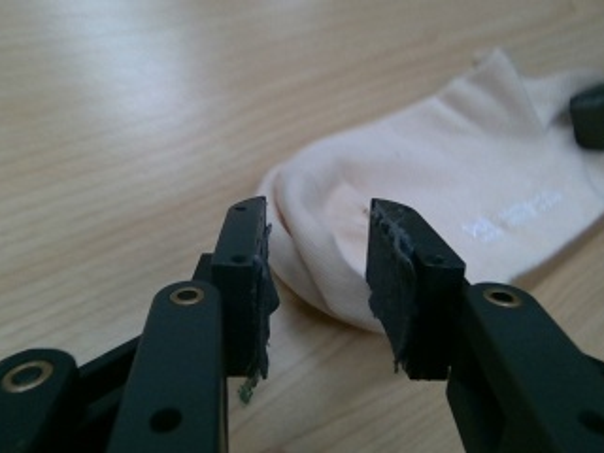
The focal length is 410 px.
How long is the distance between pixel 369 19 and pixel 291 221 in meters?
0.175

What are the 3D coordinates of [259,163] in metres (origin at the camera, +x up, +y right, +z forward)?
(0.025, -0.017, 0.164)

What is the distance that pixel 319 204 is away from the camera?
13.9 centimetres

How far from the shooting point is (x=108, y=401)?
0.207ft

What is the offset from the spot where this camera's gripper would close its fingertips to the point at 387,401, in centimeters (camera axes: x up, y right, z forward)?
(-4.7, 2.1, 0.5)

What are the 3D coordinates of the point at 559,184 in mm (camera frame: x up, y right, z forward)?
(18, 106, 175)

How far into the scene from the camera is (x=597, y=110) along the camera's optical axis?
177 mm

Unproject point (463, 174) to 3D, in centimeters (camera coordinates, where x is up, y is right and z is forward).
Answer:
(2.1, 6.6, 17.1)

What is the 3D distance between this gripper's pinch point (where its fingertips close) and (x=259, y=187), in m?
0.047

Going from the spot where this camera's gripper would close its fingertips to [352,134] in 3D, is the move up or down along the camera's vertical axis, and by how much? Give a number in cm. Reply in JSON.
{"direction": "up", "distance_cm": 4.0}

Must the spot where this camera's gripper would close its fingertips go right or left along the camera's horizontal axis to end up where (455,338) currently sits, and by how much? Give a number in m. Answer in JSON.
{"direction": "right", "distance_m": 0.025}

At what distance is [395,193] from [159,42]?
0.142 m

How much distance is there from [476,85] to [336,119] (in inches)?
2.68

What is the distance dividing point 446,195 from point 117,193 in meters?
0.124

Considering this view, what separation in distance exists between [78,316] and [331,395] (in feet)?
0.254

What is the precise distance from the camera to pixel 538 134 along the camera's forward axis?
188mm

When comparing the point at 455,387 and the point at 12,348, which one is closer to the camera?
the point at 455,387

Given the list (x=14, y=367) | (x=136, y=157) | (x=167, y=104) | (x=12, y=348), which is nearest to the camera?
(x=14, y=367)

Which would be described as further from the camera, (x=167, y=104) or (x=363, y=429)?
(x=167, y=104)

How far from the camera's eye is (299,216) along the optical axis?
4.99 inches

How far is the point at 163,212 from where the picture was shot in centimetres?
14.3

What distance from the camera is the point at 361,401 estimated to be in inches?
4.57

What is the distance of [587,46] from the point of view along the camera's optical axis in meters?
0.261

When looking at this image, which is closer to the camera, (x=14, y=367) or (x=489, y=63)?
(x=14, y=367)

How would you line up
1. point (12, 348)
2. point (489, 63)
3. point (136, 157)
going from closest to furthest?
point (12, 348), point (136, 157), point (489, 63)

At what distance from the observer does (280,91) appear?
193 mm

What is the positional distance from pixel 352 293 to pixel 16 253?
4.20 inches
